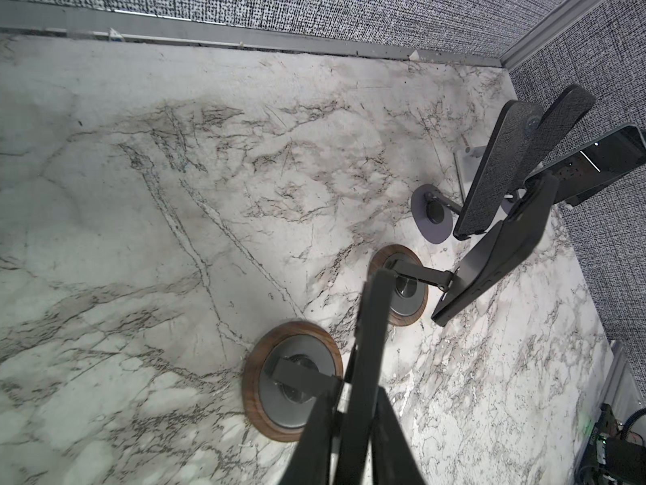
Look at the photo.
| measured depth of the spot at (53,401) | 0.185m |
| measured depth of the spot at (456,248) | 0.392m |
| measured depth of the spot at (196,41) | 0.288m |
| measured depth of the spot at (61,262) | 0.201m |
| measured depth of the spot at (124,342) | 0.205m |
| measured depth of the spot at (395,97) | 0.399m |
